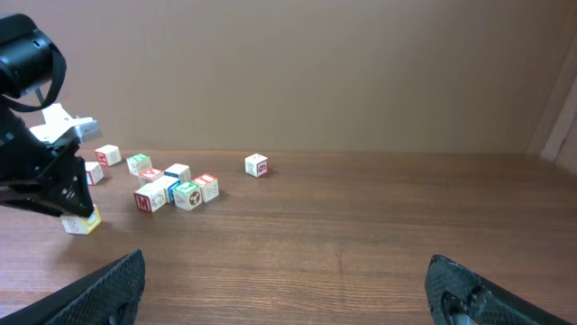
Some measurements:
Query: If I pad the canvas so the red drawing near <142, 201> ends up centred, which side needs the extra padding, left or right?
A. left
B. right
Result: A. left
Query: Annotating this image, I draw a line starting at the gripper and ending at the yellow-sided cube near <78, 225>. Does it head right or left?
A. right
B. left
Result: B. left
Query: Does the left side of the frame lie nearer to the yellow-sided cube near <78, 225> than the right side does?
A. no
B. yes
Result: B. yes
